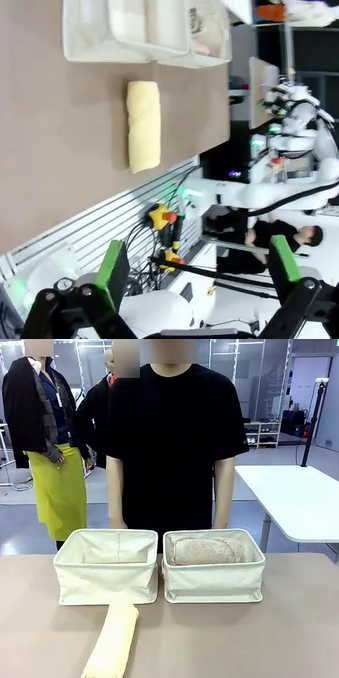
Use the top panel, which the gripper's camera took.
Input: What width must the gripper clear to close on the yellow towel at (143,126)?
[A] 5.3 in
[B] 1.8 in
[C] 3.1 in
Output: [C]
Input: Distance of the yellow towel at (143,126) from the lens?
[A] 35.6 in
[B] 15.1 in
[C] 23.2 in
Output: [C]
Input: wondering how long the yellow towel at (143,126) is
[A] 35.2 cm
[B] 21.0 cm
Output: [B]
